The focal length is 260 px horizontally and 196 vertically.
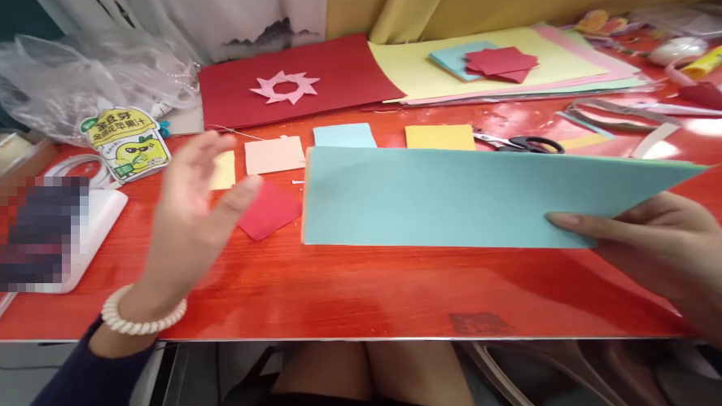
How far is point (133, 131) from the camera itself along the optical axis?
296 millimetres

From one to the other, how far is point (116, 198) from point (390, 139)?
0.36 meters

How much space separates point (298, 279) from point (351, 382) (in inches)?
9.72

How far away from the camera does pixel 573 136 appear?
15.69 inches

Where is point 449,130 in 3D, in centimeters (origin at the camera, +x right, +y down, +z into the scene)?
(10.5, -12.4, 38.2)

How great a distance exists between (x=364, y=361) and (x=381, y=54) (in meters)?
0.66

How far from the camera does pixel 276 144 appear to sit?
1.142 ft

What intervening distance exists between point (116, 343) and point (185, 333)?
0.06m

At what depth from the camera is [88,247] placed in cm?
20.7

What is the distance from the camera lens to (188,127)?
0.35 meters

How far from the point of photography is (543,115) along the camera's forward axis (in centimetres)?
41.5

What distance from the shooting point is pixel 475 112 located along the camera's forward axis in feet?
1.37

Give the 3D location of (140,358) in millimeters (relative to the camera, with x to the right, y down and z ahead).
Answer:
(-187, 179, 175)

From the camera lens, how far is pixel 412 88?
43.1 centimetres

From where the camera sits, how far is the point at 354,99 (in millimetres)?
411

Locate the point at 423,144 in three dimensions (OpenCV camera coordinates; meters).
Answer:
(0.072, -0.098, 0.364)

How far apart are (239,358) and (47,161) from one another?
956 millimetres
